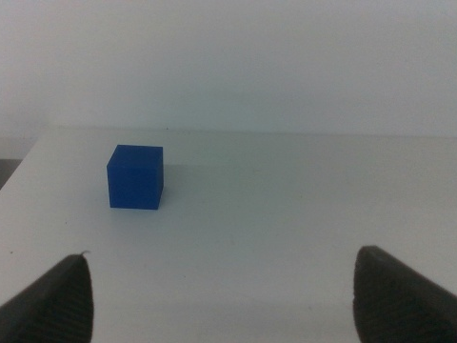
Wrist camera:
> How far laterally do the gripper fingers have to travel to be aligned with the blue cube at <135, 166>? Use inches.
left by 3.0 in
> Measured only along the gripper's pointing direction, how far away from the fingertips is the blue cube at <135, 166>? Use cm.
30.7 cm
